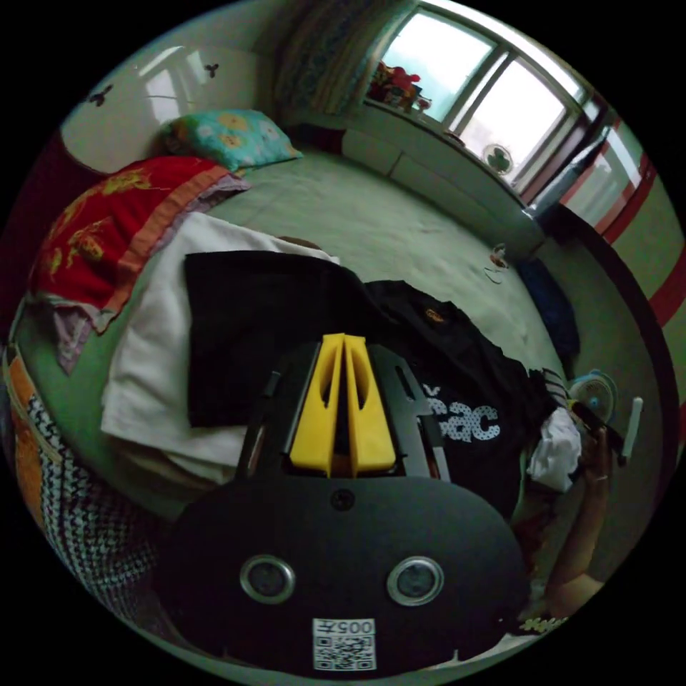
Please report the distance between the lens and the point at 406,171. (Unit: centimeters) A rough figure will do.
The depth is 124 centimeters.
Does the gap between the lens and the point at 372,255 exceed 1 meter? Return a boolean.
false
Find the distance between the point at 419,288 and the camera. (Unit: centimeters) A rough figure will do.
Approximately 59 centimeters.
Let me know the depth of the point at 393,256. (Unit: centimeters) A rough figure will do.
Close to 63 centimeters.
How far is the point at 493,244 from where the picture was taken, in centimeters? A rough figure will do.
About 155 centimeters from the camera.
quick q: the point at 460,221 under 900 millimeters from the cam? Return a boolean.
false
